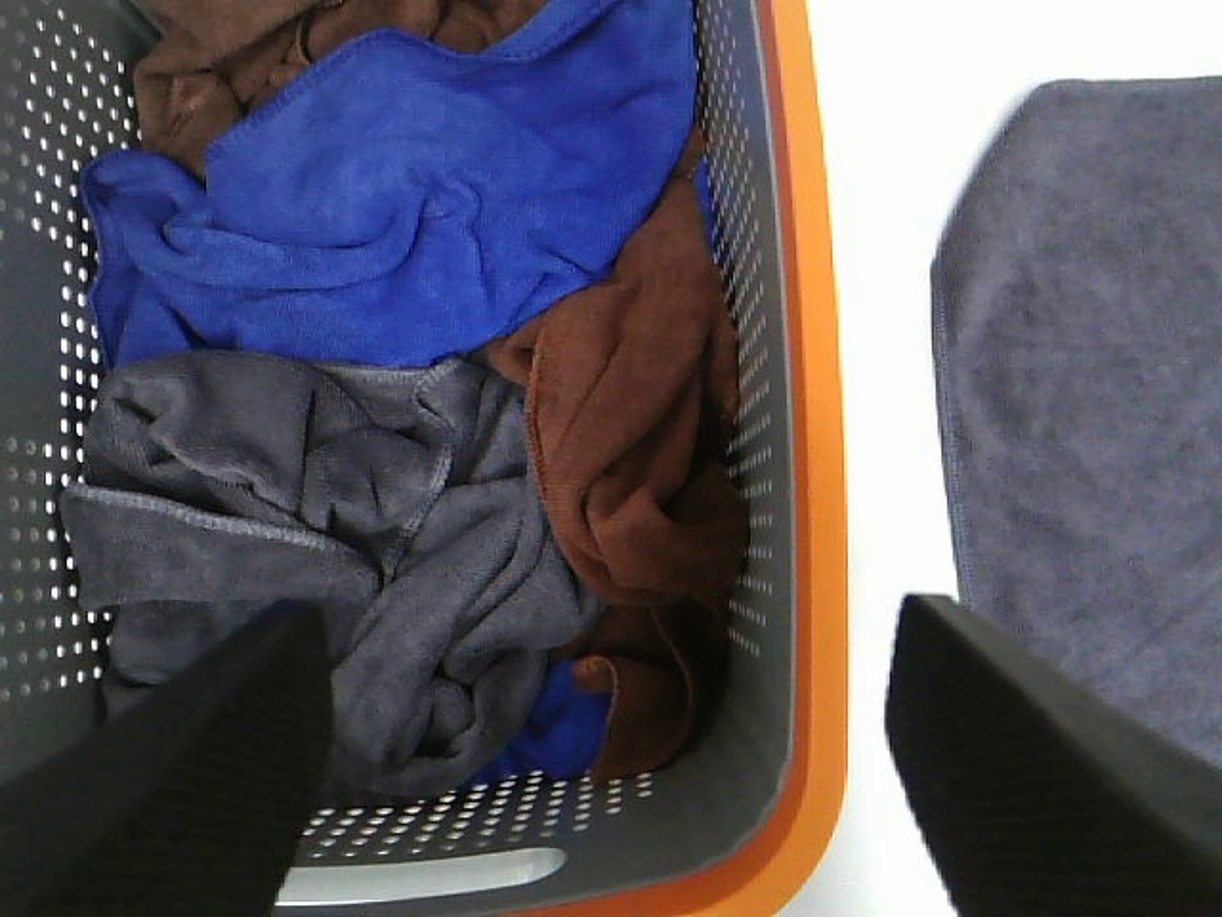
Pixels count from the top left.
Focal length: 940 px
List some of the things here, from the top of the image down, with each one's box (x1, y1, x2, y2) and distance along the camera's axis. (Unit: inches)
- blue towel: [82, 0, 697, 367]; 15.0 in
- gray laundry basket: [0, 0, 844, 915]; 9.6 in
- dark gray towel: [934, 78, 1222, 764]; 17.0 in
- brown towel: [485, 139, 748, 779]; 13.7 in
- dark gray towel: [61, 352, 600, 800]; 14.6 in
- blue towel: [470, 661, 611, 785]; 13.9 in

